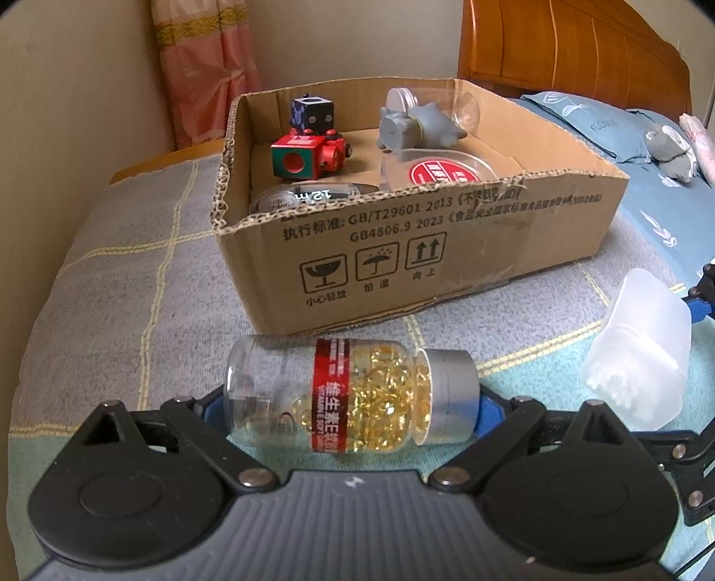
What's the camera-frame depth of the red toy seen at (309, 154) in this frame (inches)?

8.9 in.

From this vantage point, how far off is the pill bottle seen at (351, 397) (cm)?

The depth is 10.8 cm.

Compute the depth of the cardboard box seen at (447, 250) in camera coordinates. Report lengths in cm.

The depth is 15.5 cm.

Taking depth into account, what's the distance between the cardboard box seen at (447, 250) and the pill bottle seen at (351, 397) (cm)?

Close to 8.7 cm.

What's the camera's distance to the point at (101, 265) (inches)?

Close to 8.4 in.

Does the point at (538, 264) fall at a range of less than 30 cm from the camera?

yes

